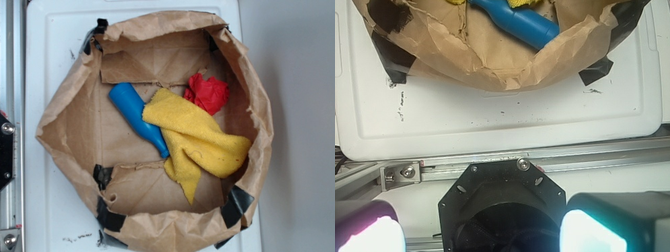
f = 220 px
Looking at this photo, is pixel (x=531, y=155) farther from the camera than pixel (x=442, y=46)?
Yes.

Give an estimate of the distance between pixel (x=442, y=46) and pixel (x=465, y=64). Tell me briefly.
The vector from pixel (x=442, y=46) to pixel (x=465, y=64) has a length of 2.1 centimeters.

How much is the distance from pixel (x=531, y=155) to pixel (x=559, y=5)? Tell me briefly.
Measured in 3D, the distance from pixel (x=531, y=155) to pixel (x=559, y=5) is 17.6 centimeters.

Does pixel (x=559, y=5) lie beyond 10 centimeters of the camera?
Yes.

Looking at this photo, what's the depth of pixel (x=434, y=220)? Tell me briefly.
The estimated depth of pixel (x=434, y=220) from the camera is 28.4 centimeters.

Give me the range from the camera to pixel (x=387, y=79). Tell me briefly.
The z-distance from the camera to pixel (x=387, y=79) is 27.5 centimeters.

